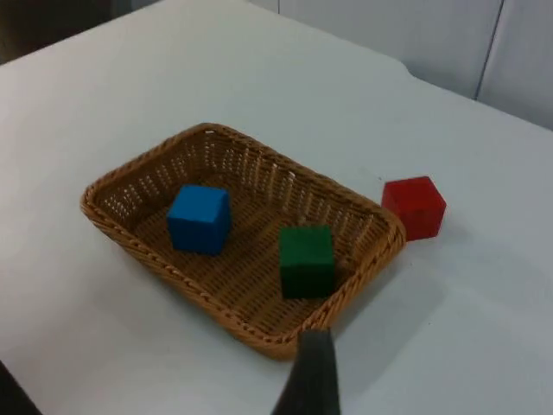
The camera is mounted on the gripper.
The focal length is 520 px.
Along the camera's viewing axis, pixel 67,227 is 59.7 cm out.
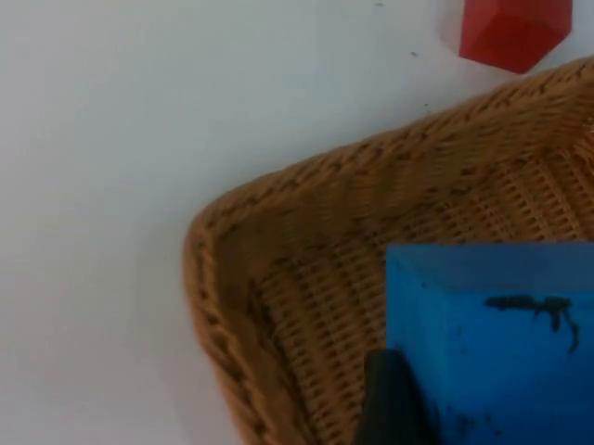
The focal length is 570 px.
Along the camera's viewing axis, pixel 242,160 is 32.9 cm out.
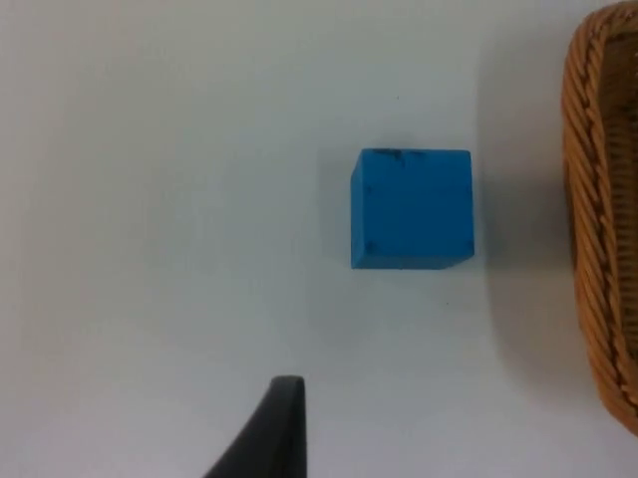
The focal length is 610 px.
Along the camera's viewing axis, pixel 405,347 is 30.8 cm out.
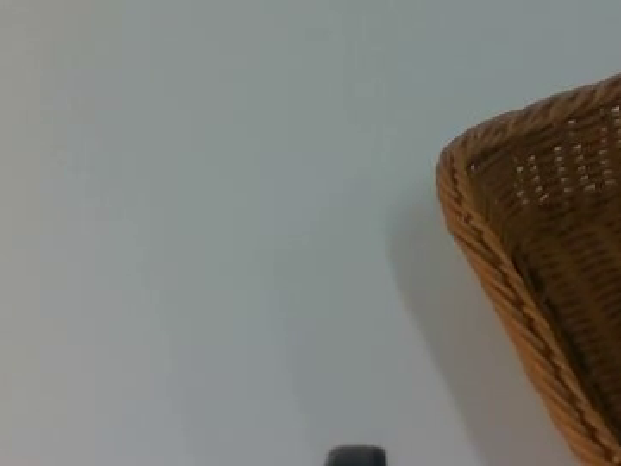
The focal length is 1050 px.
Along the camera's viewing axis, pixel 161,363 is 48.5 cm out.
